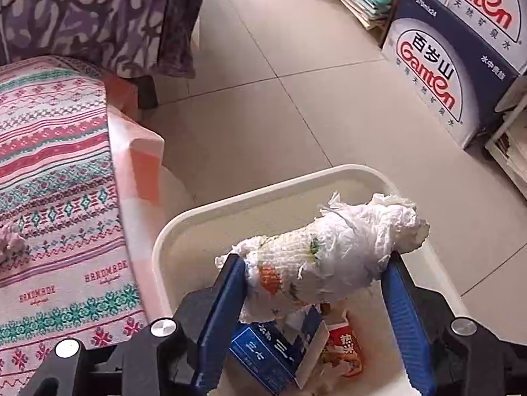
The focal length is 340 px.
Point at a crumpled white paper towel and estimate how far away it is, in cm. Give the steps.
Position in the image: (332, 250)
Edge pixels: (310, 223), (347, 295)
Size in the image = sqrt((347 - 310)^2 + (295 - 223)^2) = 81 px
Real size ≈ 3.1 cm
Depth = focal length * real size / size in the image = 340 * 3.1 / 81 = 13.0 cm
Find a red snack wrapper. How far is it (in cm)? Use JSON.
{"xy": [343, 352], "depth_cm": 40.8}
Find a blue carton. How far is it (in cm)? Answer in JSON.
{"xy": [265, 358], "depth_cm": 35.8}
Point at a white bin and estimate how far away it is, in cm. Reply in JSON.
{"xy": [210, 222], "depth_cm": 26.7}
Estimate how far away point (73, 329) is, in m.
0.187
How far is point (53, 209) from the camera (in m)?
0.232
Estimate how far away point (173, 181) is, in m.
0.403
